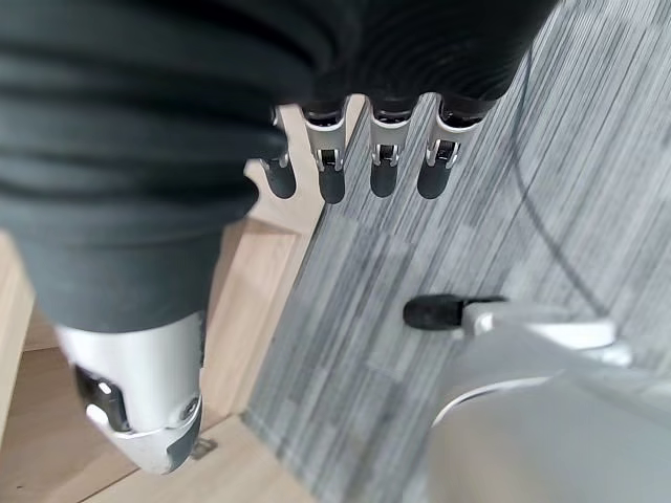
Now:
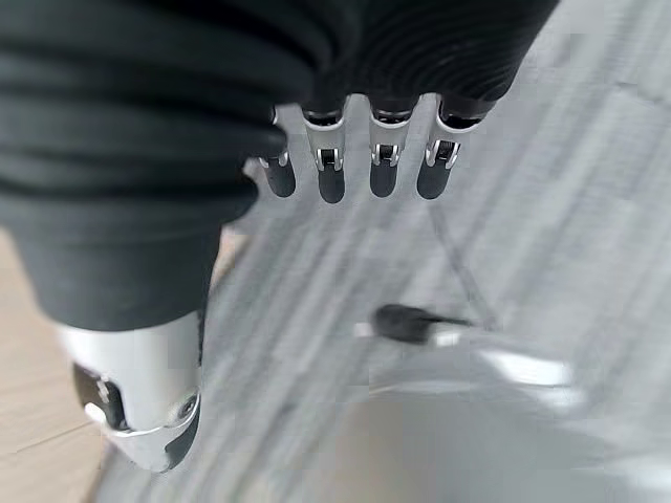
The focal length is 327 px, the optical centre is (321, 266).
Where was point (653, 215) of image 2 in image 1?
out of view
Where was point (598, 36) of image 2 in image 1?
out of view
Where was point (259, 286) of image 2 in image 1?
[343, 296]
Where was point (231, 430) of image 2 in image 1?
[331, 441]
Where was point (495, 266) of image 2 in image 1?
[604, 251]
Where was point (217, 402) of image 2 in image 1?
[314, 414]
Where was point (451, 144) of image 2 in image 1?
on the gripper
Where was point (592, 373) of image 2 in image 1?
out of view
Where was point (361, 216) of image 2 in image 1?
[444, 214]
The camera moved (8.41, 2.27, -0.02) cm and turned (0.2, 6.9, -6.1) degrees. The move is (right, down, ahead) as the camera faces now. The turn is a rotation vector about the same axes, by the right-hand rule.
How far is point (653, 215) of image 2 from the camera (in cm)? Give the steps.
Match in image 1: out of view, so can't triangulate
Depth by eye ≈ 54.4 cm
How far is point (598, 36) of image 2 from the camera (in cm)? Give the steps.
Match in image 1: out of view, so can't triangulate
Depth by eye ≈ 56.1 cm
